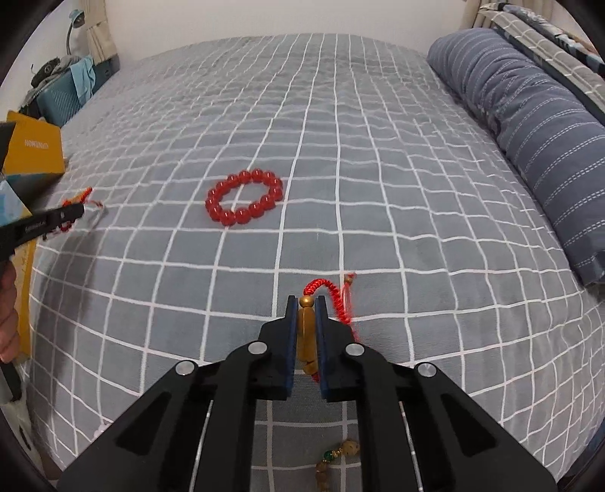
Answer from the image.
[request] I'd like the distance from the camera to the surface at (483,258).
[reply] Around 181 millimeters.
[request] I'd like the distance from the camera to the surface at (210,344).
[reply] Around 139 millimeters.
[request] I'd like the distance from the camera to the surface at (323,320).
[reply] Around 93 millimeters.
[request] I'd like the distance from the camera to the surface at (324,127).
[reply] Around 307 millimeters.
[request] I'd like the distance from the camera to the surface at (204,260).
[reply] Around 173 millimeters.
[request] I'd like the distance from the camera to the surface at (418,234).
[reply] Around 197 millimeters.
